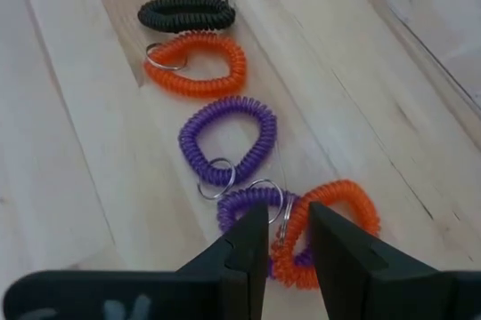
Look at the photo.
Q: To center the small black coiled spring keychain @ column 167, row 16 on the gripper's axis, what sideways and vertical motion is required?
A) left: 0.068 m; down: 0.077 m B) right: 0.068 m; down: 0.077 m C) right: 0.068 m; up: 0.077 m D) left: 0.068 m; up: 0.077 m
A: D) left: 0.068 m; up: 0.077 m
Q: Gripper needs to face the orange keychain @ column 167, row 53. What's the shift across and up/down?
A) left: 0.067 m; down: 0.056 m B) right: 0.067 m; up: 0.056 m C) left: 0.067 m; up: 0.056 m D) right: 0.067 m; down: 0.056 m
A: C) left: 0.067 m; up: 0.056 m
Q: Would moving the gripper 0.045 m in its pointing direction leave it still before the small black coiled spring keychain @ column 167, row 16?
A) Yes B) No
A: A) Yes
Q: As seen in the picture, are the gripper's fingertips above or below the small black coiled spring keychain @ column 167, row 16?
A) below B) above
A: A) below
